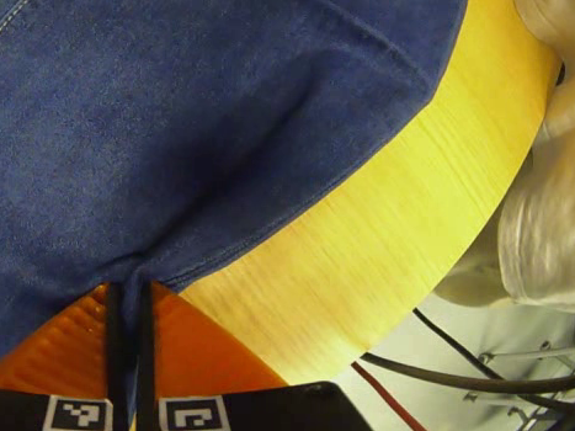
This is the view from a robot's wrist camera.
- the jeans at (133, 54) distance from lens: 12.9 centimeters
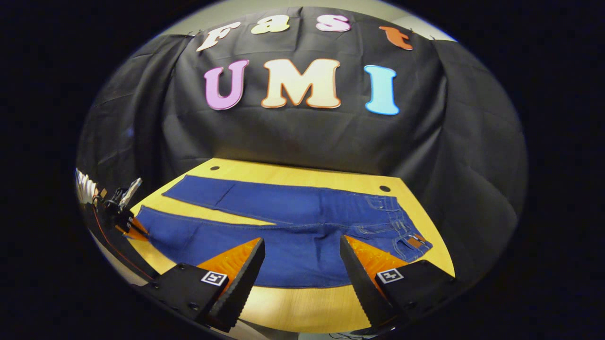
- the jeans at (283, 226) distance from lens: 38.1 centimeters
